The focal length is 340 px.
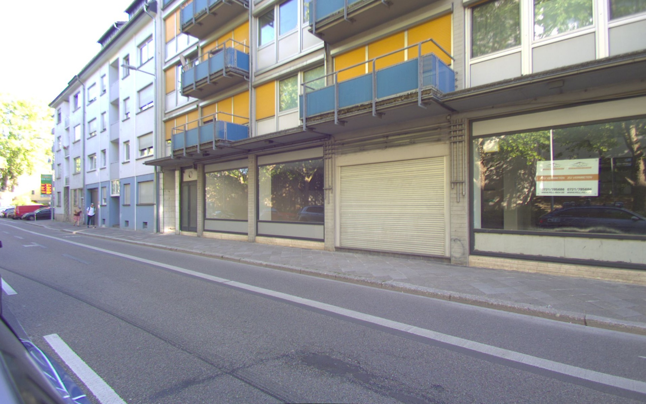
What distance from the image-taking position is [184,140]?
13.9 m

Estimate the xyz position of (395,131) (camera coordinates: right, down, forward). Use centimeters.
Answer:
(211, -183, 908)

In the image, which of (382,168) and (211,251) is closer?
(382,168)

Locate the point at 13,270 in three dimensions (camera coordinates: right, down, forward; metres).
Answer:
(-7.61, 1.70, 8.40)

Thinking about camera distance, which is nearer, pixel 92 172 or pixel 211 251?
pixel 211 251

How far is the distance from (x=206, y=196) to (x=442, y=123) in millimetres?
11458

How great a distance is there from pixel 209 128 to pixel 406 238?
8.35m

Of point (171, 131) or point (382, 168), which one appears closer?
point (382, 168)

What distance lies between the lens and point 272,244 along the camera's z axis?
12.4m

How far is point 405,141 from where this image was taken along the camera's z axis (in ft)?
28.8

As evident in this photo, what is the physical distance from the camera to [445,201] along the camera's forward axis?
26.9ft

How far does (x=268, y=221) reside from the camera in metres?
12.7

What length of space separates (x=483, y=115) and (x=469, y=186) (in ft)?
5.20

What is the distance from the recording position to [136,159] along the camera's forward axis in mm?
20993

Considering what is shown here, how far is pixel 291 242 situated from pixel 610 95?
905cm

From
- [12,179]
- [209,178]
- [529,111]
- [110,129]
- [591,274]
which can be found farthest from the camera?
[12,179]

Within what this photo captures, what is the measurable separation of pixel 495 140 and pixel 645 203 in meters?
14.0

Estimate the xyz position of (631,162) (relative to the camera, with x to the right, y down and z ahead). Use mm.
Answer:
(11525, -1383, 12342)

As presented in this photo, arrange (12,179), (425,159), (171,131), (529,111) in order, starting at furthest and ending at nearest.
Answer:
1. (12,179)
2. (171,131)
3. (425,159)
4. (529,111)

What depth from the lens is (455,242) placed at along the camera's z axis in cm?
795

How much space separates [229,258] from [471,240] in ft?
22.0

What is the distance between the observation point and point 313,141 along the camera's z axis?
10.8 meters

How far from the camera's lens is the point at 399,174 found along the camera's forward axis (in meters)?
9.02
